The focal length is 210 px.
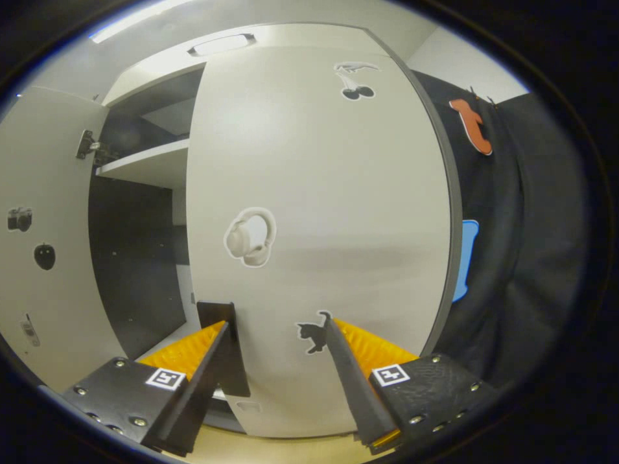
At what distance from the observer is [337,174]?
16.0 centimetres

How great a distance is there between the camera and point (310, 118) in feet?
0.513

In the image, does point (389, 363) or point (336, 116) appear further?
point (336, 116)

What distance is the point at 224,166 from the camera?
15.2 centimetres

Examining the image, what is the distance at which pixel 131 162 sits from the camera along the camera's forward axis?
203mm

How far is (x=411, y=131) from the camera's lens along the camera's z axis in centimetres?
16.6

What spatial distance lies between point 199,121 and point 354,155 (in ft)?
0.471

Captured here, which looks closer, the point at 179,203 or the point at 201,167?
the point at 201,167

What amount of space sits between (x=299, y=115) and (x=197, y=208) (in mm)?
127

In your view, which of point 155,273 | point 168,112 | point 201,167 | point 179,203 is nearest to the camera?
point 201,167

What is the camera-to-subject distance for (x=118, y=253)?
26.7 centimetres

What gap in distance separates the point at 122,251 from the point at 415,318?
0.478 meters

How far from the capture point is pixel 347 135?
160mm

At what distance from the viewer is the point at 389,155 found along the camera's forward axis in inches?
6.44

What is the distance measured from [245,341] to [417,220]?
19.6 centimetres

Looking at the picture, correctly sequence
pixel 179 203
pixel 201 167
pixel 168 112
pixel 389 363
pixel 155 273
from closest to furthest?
pixel 389 363
pixel 201 167
pixel 168 112
pixel 155 273
pixel 179 203

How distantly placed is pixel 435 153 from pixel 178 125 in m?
0.532

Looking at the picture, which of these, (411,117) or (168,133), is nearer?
(411,117)

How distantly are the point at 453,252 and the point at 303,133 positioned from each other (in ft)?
0.615

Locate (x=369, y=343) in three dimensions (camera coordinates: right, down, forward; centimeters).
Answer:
(4.0, 7.6, 10.7)

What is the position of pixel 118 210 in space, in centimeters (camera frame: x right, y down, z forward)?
(-35.5, -5.2, 26.7)

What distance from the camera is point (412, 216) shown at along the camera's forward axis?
0.547 ft

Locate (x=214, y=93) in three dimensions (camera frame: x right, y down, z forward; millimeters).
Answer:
(-86, -159, 148)
